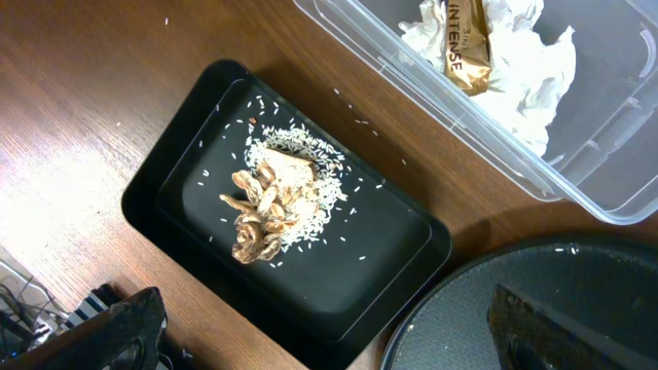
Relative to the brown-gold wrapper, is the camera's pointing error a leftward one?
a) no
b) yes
b)
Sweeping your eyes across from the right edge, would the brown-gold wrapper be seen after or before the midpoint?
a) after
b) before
b)
